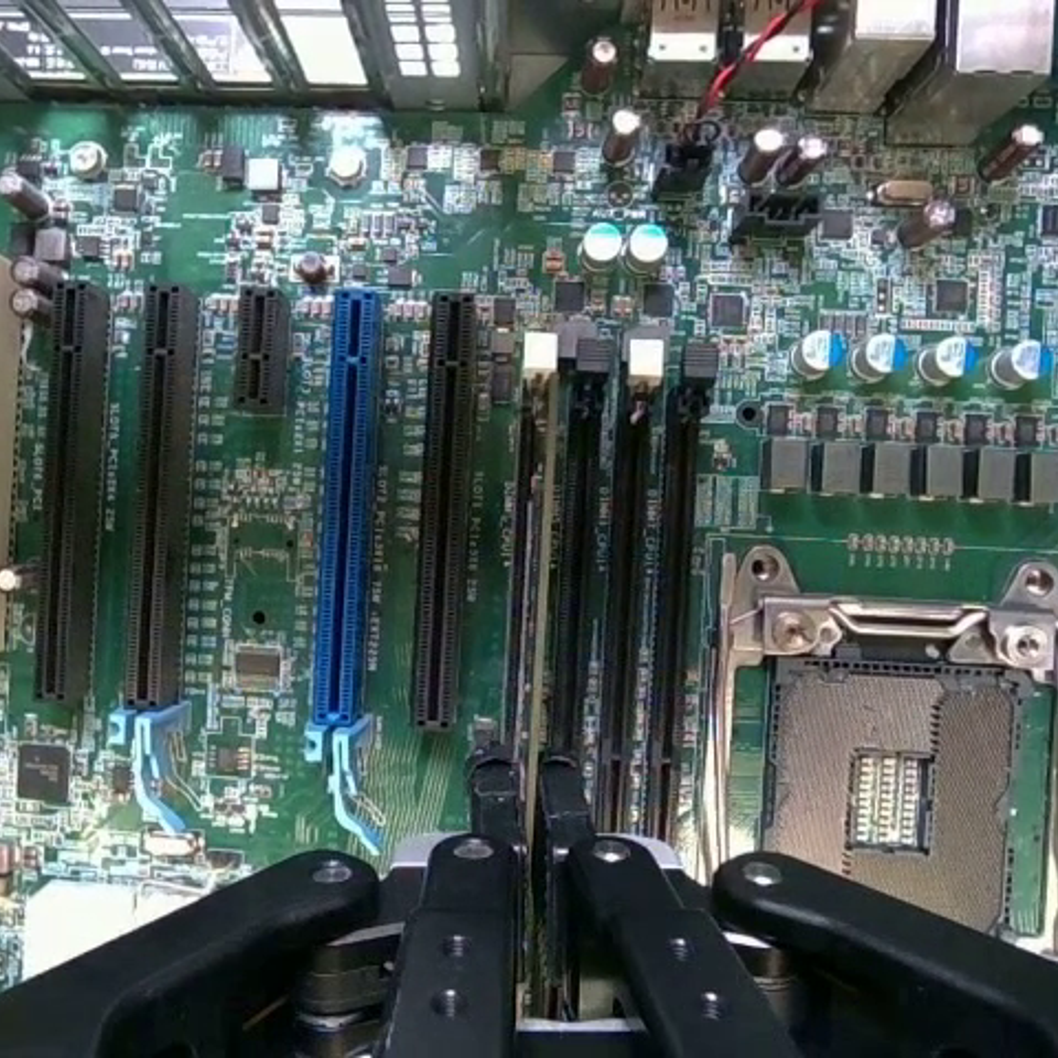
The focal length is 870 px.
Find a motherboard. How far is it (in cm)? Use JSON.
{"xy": [256, 510], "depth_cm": 19.1}
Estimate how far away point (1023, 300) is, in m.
0.181
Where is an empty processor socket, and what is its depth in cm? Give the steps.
Location: (898, 761)
Edge pixels: (769, 772), (1006, 801)
Apparent span = sqrt((1006 - 769)^2 + (801 - 772)^2) = 239 px
Actual span ≈ 4.9 cm
Depth = focal length * actual span / apparent span = 870 * 4.9 / 239 = 17.8 cm
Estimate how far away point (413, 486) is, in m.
0.189
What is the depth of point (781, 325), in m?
0.184
